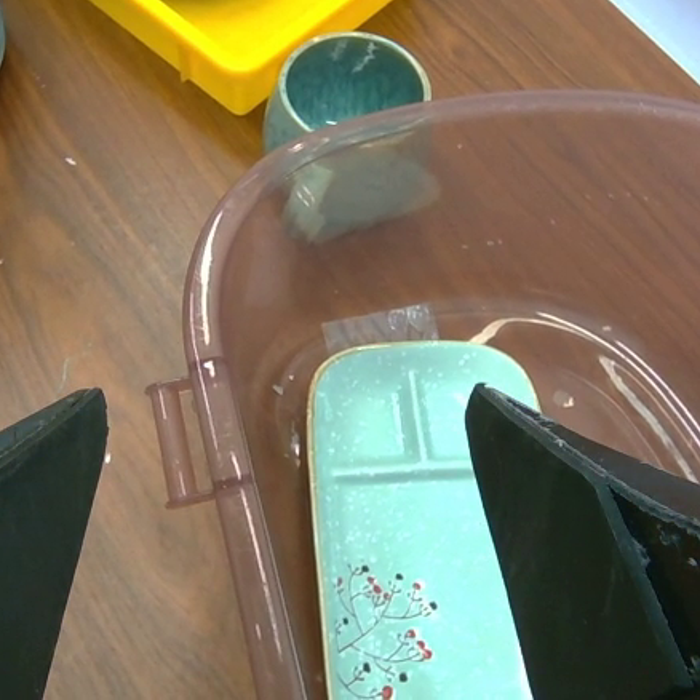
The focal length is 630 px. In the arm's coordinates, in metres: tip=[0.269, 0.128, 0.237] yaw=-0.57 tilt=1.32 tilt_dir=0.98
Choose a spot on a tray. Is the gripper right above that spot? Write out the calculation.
Tray: at (226, 29)
Going straight down, the gripper lands at: (262, 527)
Offset right in the image ~ -0.036 m
Offset up in the image ~ 0.375 m
Image right, in the arm's axes = (cos(yaw), sin(yaw)) = (cos(-0.57), sin(-0.57)) = (0.842, -0.540)
Image up, in the arm's axes = (-sin(yaw), cos(yaw)) = (0.540, 0.842)
Move = offset right * image right + offset up * image up = -0.036 * (0.842, -0.540) + 0.375 * (0.540, 0.842) = (0.172, 0.335) m
New position = tip + move = (0.269, 0.128) + (0.172, 0.335) = (0.441, 0.463) m
Length of the move = sqrt(0.172**2 + 0.335**2) = 0.377 m
Lined up (within 0.02 m)? 0.377 >= 0.02, so no
